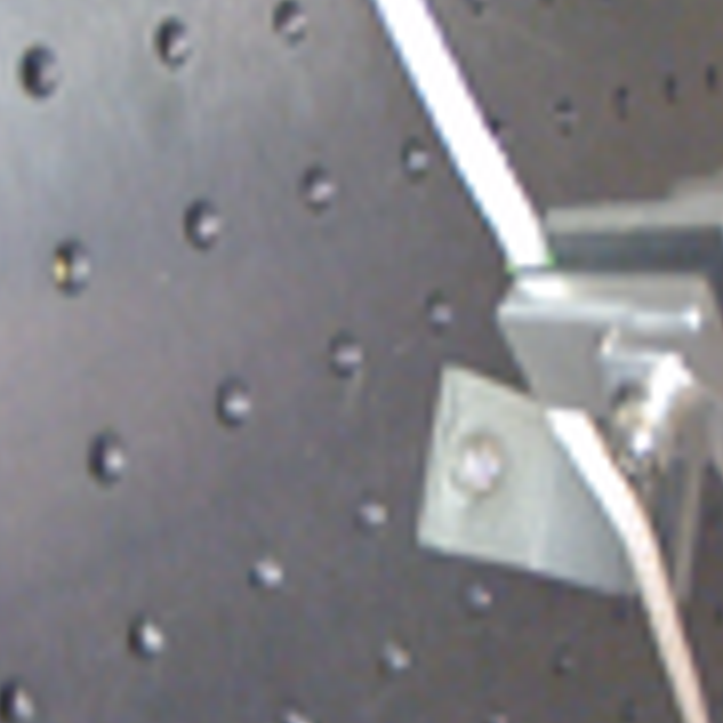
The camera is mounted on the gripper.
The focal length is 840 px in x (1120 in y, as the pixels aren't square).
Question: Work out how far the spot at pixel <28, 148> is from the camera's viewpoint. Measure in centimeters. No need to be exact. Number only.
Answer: 13

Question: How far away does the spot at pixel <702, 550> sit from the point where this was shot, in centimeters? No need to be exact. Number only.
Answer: 24

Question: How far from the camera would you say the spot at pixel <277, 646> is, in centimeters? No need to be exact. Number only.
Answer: 16

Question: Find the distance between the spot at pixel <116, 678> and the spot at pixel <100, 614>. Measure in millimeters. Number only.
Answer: 9

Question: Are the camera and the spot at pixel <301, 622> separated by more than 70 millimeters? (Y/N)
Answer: Y

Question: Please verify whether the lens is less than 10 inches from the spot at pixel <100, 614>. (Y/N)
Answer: Y

